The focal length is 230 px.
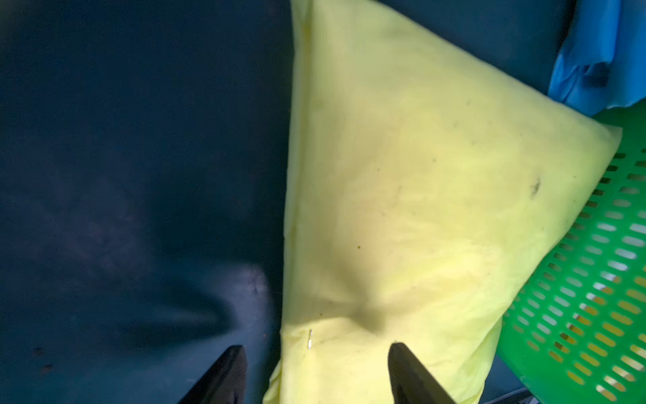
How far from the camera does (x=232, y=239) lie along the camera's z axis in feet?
0.295

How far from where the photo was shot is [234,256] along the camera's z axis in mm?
93

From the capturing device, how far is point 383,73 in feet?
0.255

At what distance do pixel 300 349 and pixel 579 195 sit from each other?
181 mm

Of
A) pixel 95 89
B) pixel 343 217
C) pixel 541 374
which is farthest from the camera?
pixel 541 374

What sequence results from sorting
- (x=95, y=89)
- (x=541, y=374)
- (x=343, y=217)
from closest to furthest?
(x=95, y=89)
(x=343, y=217)
(x=541, y=374)

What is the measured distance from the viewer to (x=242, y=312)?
0.103 metres

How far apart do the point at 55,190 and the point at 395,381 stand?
127mm

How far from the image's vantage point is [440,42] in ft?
0.278

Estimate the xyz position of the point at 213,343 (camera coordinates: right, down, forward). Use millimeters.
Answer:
(-48, 58, 102)

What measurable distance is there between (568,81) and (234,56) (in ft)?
0.580

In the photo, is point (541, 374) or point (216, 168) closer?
point (216, 168)

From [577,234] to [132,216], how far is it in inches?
9.48

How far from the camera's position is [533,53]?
11.7 cm

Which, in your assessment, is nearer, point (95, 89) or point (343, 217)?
point (95, 89)

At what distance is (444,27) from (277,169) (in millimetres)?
85

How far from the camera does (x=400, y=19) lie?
0.077 metres

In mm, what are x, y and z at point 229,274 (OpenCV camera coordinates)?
(-38, 26, 94)

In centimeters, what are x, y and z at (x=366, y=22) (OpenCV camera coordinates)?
(1.5, -5.7, 7.3)

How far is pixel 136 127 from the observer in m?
0.066

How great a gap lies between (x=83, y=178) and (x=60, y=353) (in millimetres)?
61

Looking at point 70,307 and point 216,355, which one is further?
point 216,355

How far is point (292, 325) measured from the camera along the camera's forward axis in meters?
0.100
